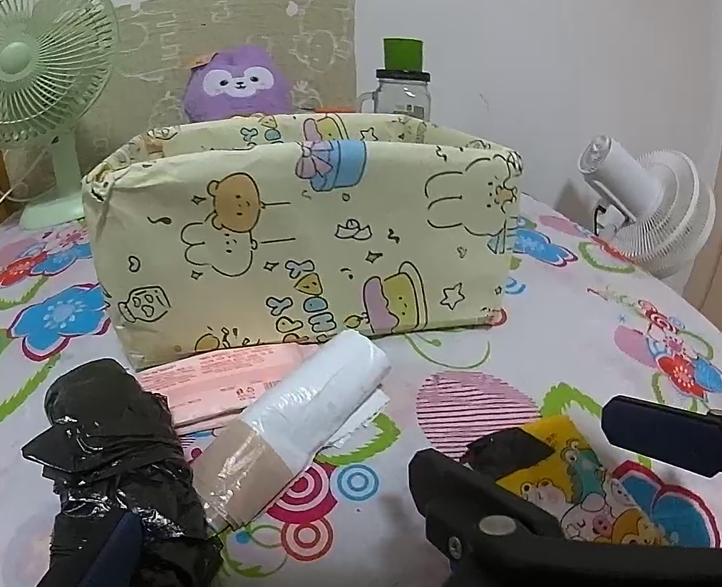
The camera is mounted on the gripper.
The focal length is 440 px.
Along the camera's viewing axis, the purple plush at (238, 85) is 51.1 cm out.
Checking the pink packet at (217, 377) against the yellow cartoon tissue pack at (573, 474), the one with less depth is the yellow cartoon tissue pack.
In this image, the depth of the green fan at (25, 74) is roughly 30.6 cm.
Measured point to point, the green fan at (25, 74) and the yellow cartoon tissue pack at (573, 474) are 52.1 cm apart.
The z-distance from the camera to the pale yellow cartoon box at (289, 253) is 18.2 cm.
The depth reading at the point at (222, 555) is 11.4 cm.
